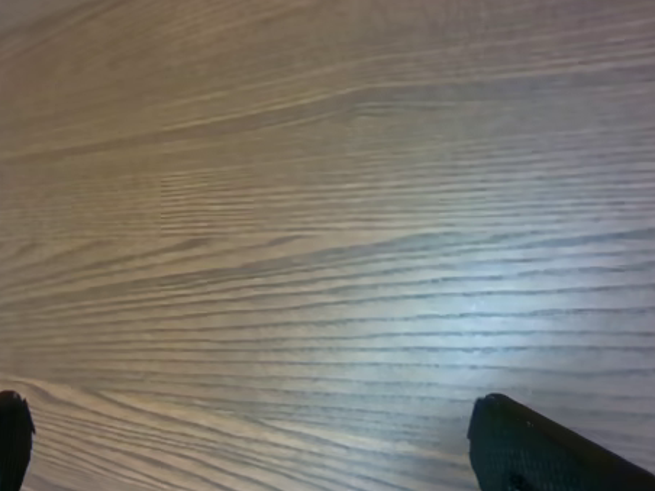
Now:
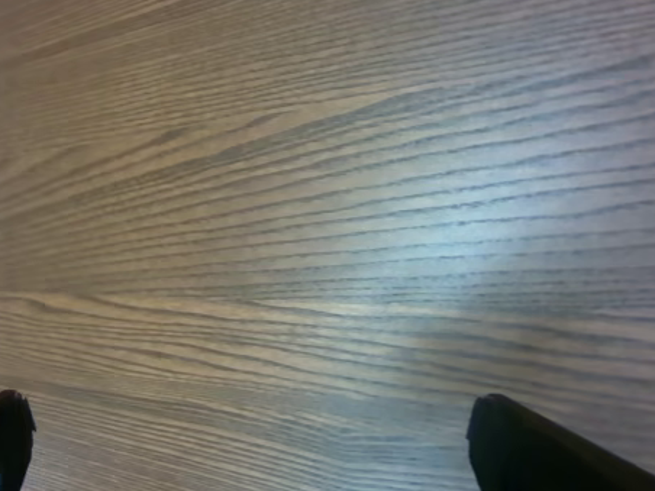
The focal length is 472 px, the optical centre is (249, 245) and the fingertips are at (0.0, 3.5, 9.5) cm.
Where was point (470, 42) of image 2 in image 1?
[486, 194]
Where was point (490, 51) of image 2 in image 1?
[505, 204]
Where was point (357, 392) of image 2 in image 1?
out of view
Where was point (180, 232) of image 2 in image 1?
[193, 339]
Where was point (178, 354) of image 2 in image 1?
[178, 465]
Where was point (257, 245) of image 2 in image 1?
[268, 363]
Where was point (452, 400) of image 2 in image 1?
out of view
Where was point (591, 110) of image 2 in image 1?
[603, 272]
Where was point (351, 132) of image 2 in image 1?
[369, 263]
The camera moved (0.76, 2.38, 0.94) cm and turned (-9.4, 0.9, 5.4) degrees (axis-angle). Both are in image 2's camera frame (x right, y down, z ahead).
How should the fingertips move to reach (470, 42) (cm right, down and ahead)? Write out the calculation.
Same point in image 1: (486, 194)
Lens distortion: small
With the camera's turn undone = (486, 194) rotated by (9.4, -0.9, -5.4) degrees = (475, 92)
Parallax in y = 92 - 42 = 50 px
Pixels from centre = 92 - 245 = -153 px
Depth = (focal length * move down - pixels from centre * move ahead) / parallax = (472 * 2.38 - (-153) * 0.94) / 50 = (1123.36 - (-143.82)) / 50 = 1267.18 / 50 = 25.3 cm
Right of the camera: about 11.9 cm
Down from the camera: about -11.0 cm
Offset = (right, down, depth) - fingertips = (11.9, -11.0, 25.3) - (0.0, 3.5, 9.5) = (11.9, -14.5, 15.8) cm
Would closing now pinch that exact spot? no
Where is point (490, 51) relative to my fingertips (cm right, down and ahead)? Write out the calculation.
Same point in image 1: (505, 204)
Lens distortion: small
With the camera's turn undone = (505, 204) rotated by (9.4, -0.9, -5.4) degrees = (495, 100)
Parallax in y = 100 - 51 = 49 px
Pixels from centre = 100 - 245 = -145 px
Depth = (focal length * move down - pixels from centre * move ahead) / parallax = (472 * 2.38 - (-145) * 0.94) / 49 = (1123.36 - (-136.3)) / 49 = 1259.66 / 49 = 25.7 cm
Right of the camera: about 13.3 cm
Down from the camera: about -10.7 cm
Offset = (right, down, depth) - fingertips = (13.3, -10.7, 25.7) - (0.0, 3.5, 9.5) = (13.3, -14.2, 16.2) cm
Would closing now pinch that exact spot? no
